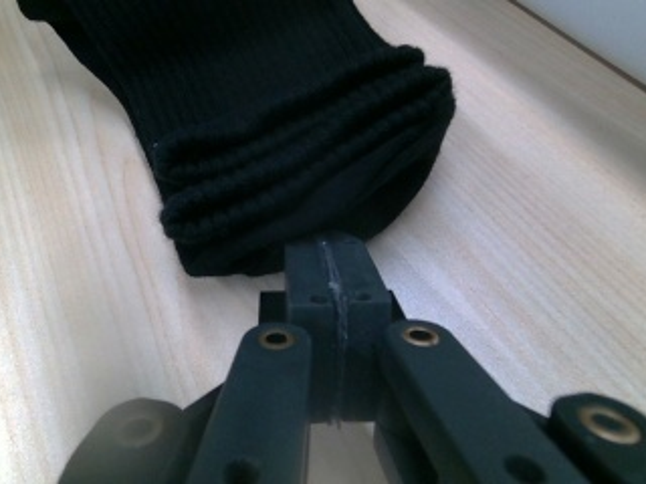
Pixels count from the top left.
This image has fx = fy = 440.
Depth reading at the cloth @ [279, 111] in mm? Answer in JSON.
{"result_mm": 102}

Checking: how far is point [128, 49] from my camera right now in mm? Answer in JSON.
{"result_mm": 131}

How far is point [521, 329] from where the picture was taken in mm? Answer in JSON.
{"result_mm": 109}

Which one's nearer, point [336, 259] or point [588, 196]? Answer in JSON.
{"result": "point [336, 259]"}

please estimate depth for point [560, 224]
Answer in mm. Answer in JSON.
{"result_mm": 121}

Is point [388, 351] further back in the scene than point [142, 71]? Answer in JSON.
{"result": false}

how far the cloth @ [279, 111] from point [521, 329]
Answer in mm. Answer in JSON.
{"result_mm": 77}

